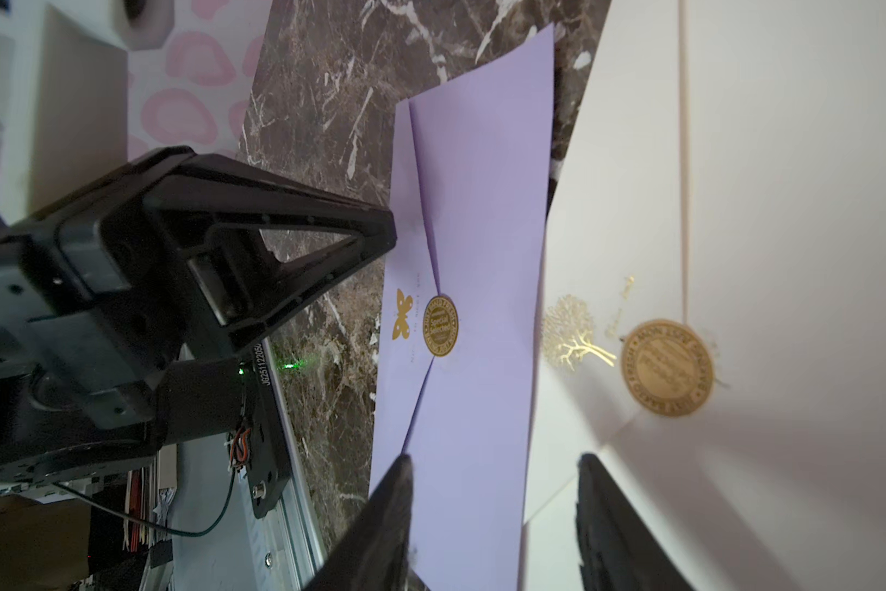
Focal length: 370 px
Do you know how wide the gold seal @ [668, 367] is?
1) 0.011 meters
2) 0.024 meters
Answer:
2)
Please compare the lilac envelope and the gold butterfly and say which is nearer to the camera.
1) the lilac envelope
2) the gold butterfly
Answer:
1)
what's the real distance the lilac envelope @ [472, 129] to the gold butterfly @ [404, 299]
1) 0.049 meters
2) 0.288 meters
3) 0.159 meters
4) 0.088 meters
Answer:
4)
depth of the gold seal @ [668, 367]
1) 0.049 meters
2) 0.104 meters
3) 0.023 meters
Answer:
2)
